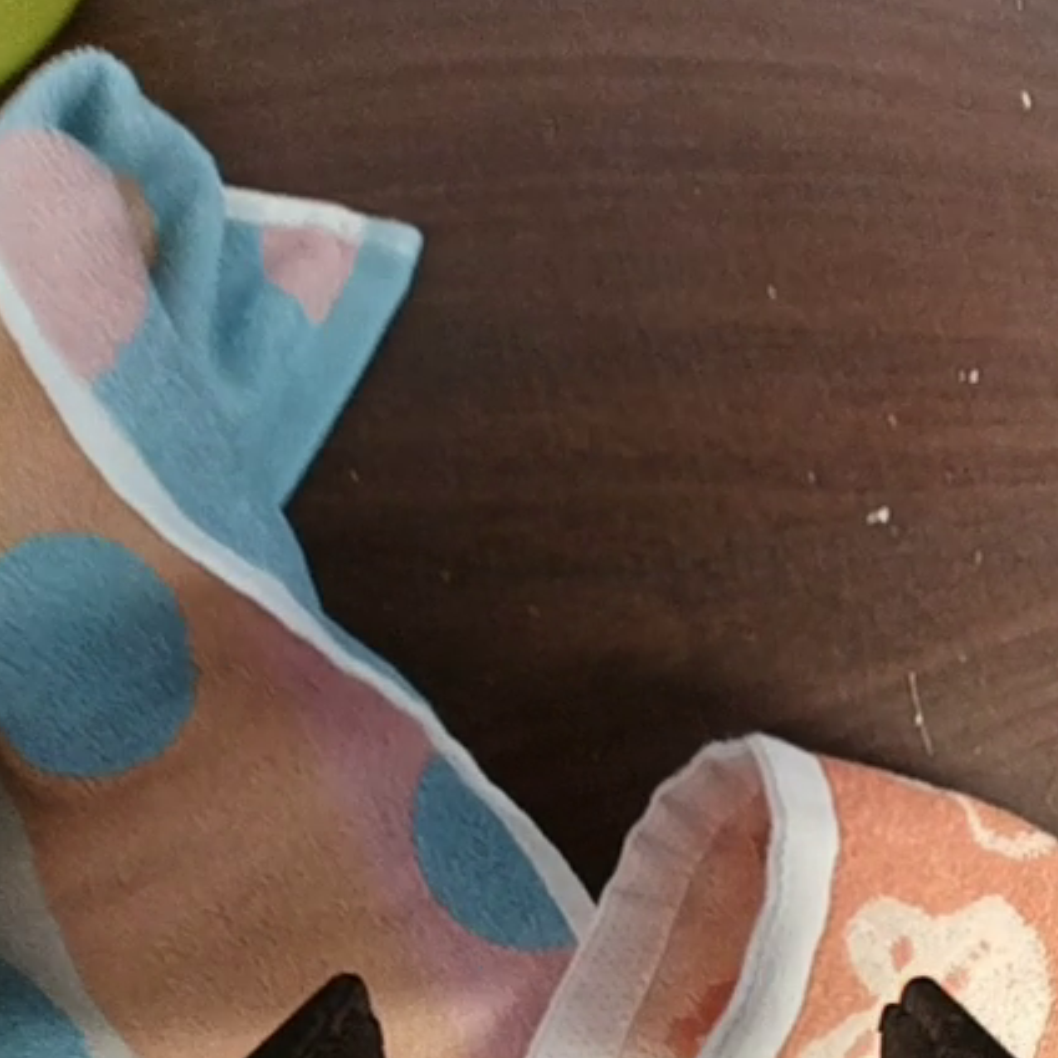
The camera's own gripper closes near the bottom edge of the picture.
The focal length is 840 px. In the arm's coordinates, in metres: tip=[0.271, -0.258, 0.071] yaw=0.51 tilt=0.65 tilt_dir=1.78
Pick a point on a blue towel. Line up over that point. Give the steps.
Blue towel: pixel (83, 646)
Spot straight below the gripper: (563, 932)
Error right in the picture ≈ -0.086 m
Error up in the picture ≈ 0.048 m
Picture right, in the arm's axes = (cos(yaw), sin(yaw)) = (cos(0.51), sin(0.51)) = (0.873, 0.488)
Picture up, in the arm's axes = (-sin(yaw), cos(yaw)) = (-0.488, 0.873)
Move = error right × picture right + error up × picture up = -0.086 × (0.873, 0.488) + 0.048 × (-0.488, 0.873) = (-0.099, 0.000) m
Goal = tip + move = (0.271, -0.258) + (-0.099, 0.000) = (0.172, -0.258) m
Length of the move = √((-0.099)² + 0.000²) = 0.099 m
Lined up already (within 0.02 m)? 0.099 ≥ 0.02, so no
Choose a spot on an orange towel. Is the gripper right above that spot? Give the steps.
Orange towel: pixel (1001, 969)
Spot straight below the gripper: (563, 932)
Error right in the picture ≈ 0.085 m
Error up in the picture ≈ -0.012 m
Picture right, in the arm's axes = (cos(yaw), sin(yaw)) = (cos(0.51), sin(0.51)) = (0.873, 0.488)
Picture up, in the arm's axes = (-sin(yaw), cos(yaw)) = (-0.488, 0.873)
Move = error right × picture right + error up × picture up = 0.085 × (0.873, 0.488) + (-0.012) × (-0.488, 0.873) = (0.080, 0.031) m
Goal = tip + move = (0.271, -0.258) + (0.080, 0.031) = (0.351, -0.227) m
Length of the move = √(0.080² + 0.031²) = 0.086 m
Lined up (within 0.02 m)? 0.086 ≥ 0.02, so no
